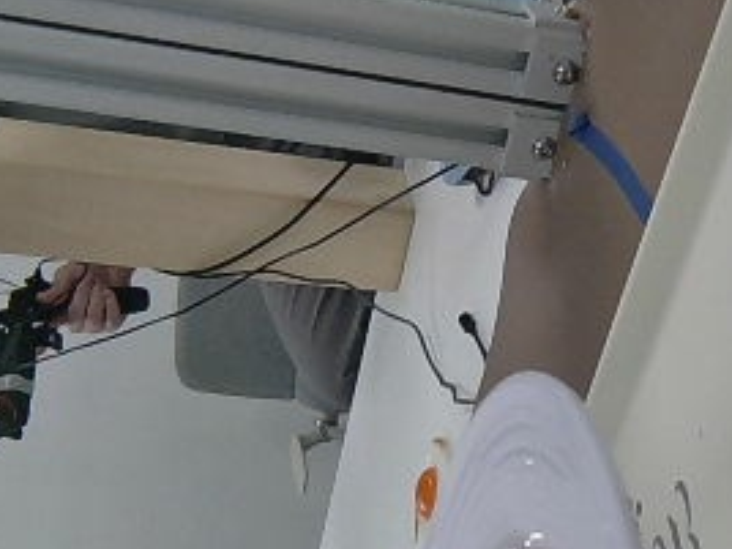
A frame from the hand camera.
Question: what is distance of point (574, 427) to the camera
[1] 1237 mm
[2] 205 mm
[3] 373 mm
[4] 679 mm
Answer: 2

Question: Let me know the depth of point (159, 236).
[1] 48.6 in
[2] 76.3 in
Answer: 1

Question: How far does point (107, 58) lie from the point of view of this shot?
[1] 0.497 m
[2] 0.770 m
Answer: 1

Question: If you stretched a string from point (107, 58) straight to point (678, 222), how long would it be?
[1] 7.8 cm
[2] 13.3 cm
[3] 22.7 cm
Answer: 3

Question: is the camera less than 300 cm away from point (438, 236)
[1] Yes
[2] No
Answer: 1

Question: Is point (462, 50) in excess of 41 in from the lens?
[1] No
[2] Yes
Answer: 1

